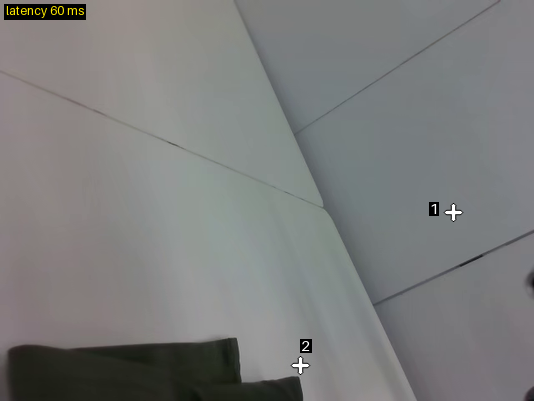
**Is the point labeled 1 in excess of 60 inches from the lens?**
No.

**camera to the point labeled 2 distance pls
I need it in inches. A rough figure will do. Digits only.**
22

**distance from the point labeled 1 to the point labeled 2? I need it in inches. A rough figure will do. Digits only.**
18

